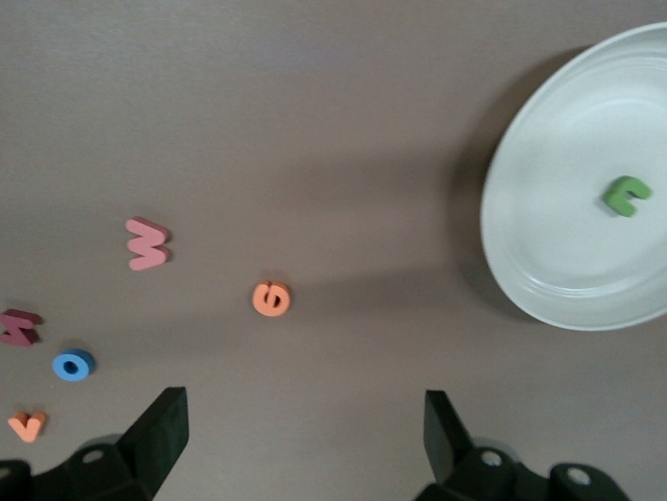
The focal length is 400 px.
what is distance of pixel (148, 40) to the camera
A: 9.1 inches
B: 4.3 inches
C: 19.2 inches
A

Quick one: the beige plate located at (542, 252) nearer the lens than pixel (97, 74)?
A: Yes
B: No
B

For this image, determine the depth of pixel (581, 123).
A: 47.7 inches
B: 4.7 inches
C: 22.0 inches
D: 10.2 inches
D

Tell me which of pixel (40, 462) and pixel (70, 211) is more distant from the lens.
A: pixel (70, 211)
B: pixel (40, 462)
B

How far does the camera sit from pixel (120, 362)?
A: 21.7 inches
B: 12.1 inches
B

